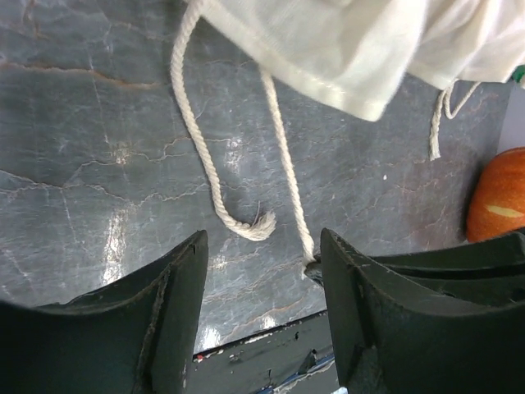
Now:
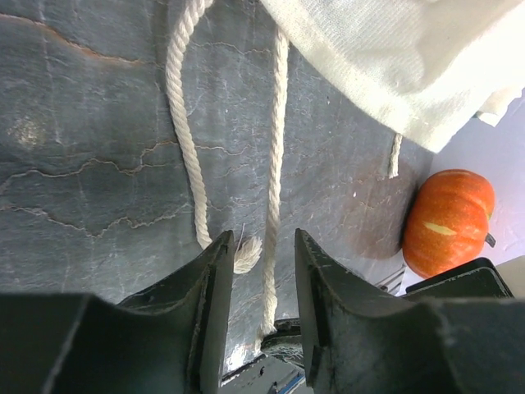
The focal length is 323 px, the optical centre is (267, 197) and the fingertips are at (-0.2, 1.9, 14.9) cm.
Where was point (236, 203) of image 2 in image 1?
[249, 184]
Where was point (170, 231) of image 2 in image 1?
[192, 204]
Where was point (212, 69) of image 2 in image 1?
[213, 81]
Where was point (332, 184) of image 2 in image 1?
[354, 167]
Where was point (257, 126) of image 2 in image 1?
[261, 120]
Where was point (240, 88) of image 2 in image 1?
[241, 91]
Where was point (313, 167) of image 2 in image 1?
[328, 152]
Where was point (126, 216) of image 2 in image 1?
[157, 192]
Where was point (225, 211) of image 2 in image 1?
[240, 190]
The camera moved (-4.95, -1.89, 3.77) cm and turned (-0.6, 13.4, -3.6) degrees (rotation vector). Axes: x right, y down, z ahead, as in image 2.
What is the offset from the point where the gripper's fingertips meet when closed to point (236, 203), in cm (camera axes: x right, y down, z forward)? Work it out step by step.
Same point in image 1: (249, 184)
Lens distortion: small
Without the rotation = (249, 184) rotated by (0.6, -13.4, 3.6) degrees = (172, 176)
Parallax in x = 172 - 236 = -64 px
Pixels from centre = 172 - 267 = -95 px
Depth = (focal length · move right - pixels from centre · move ahead) / parallax = (323 · (-4.95) - (-95) · 3.77) / (-64) = (-1598.85 - (-358.15)) / (-64) = -1240.7 / (-64) = 19.4 cm
Right of the camera = (x - centre x) · depth / focal length = (236 - 267) · 19.4 / 323 = -1.9 cm
Down from the camera = (y - centre y) · depth / focal length = (203 - 197) · 19.4 / 323 = 0.4 cm
Offset = (right, down, depth) - fingertips = (-1.9, 0.4, 19.4) - (-0.2, 1.9, 14.9) = (-1.7, -1.5, 4.5) cm
Would the fingertips close on that exact spot? no
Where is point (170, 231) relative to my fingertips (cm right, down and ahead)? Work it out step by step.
Same point in image 1: (192, 204)
Lens distortion: small
Without the rotation = (192, 204) rotated by (0.6, -13.4, 3.6) degrees = (106, 193)
Parallax in x = 106 - 170 = -64 px
Pixels from centre = 106 - 267 = -161 px
Depth = (focal length · move right - pixels from centre · move ahead) / parallax = (323 · (-4.95) - (-161) · 3.77) / (-64) = (-1598.85 - (-606.97)) / (-64) = -991.88 / (-64) = 15.5 cm
Right of the camera = (x - centre x) · depth / focal length = (170 - 267) · 15.5 / 323 = -4.7 cm
Down from the camera = (y - centre y) · depth / focal length = (231 - 197) · 15.5 / 323 = 1.6 cm
Offset = (right, down, depth) - fingertips = (-4.7, 1.6, 15.5) - (-0.2, 1.9, 14.9) = (-4.5, -0.3, 0.6) cm
Would the fingertips close on that exact spot? maybe
